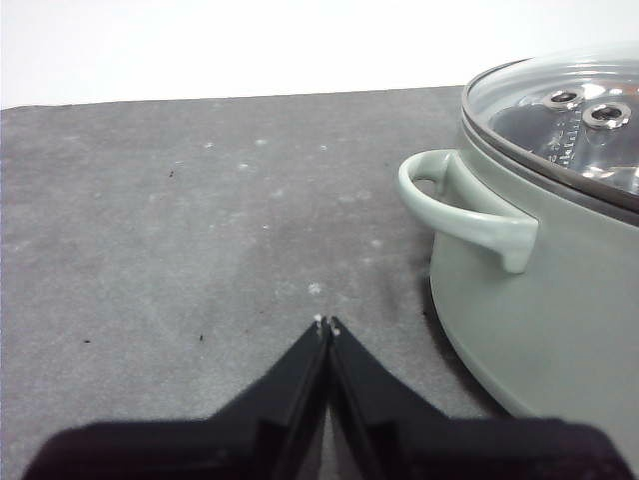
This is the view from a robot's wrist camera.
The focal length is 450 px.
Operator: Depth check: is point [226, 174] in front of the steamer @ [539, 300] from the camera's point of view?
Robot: no
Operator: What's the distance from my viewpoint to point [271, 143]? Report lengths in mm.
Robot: It's 573 mm away.
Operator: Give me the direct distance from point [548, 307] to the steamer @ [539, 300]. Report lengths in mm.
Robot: ~4 mm
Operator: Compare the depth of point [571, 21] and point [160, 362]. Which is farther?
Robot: The more distant is point [571, 21].
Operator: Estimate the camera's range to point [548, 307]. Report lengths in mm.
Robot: I'd say 185 mm.
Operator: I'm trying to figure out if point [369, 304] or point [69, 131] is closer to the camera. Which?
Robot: Point [369, 304] is in front.
